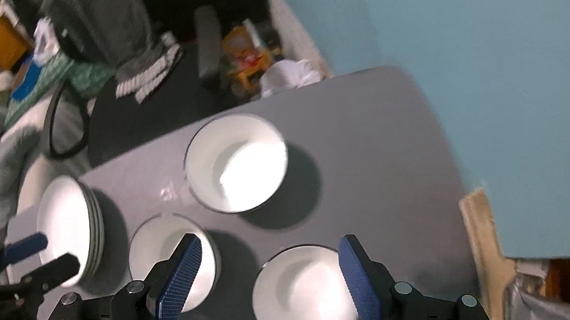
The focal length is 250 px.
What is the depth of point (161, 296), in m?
0.071
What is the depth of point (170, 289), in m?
0.077
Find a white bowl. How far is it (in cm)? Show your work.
Location: (235, 164)
Edges: (218, 118), (255, 207)
Apparent size = sqrt((255 - 218)^2 + (207 - 118)^2) = 96 px
Physical size: about 11.1 cm
Depth = focal length * physical size / apparent size = 250 * 11.1 / 96 = 28.9 cm
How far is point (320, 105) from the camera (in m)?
0.314
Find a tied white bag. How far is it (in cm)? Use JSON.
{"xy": [288, 72], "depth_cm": 68.9}
